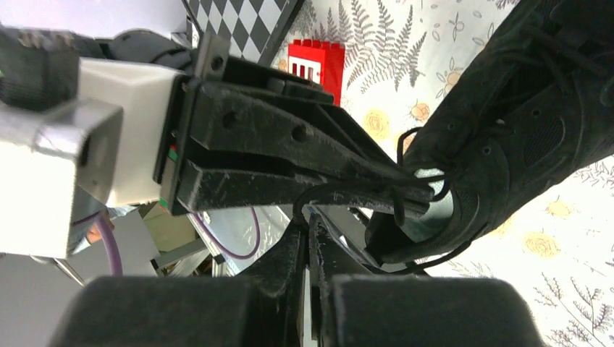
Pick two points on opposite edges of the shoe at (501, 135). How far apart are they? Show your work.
Physical span: about 8.7 cm
Edges: (448, 94), (559, 181)
Span in the image = sqrt((559 - 448)^2 + (181 - 94)^2) = 141 px
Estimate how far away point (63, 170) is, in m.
0.080
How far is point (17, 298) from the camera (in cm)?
158.7
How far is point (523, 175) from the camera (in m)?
0.184
